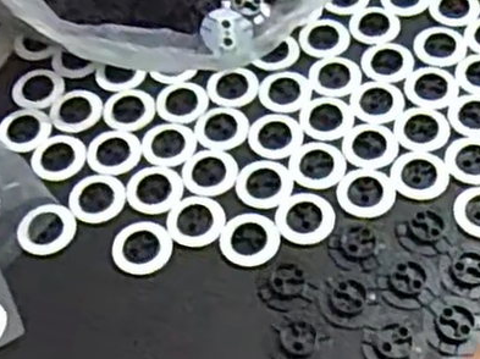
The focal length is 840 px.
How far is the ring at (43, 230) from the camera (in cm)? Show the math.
Edges: (16, 230), (77, 230)
Physical span: about 3.0 cm
Span in the image = 77 - 16 = 61 px
Distance from the camera = focal length * physical span / span in the image = 840 * 3.0 / 61 = 41.3 cm
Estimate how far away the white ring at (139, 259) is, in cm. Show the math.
Edges: (111, 249), (173, 248)
Physical span: about 3.0 cm
Span in the image = sqrt((173 - 111)^2 + (249 - 248)^2) = 62 px
Distance from the camera = focal length * physical span / span in the image = 840 * 3.0 / 62 = 40.6 cm
